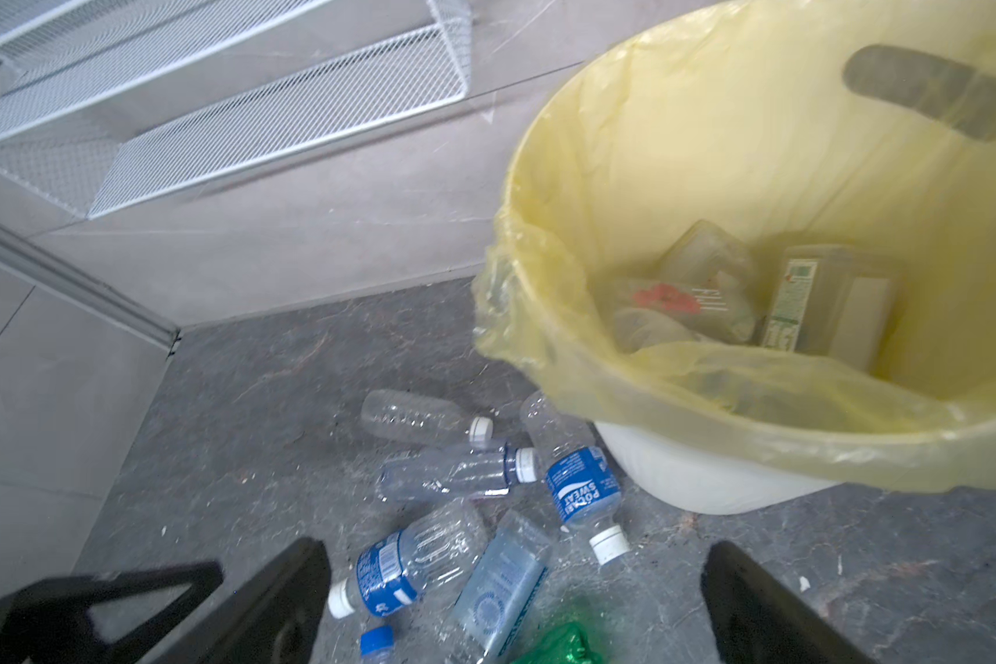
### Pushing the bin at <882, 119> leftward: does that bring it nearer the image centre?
yes

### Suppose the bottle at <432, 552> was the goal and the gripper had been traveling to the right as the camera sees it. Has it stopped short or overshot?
overshot

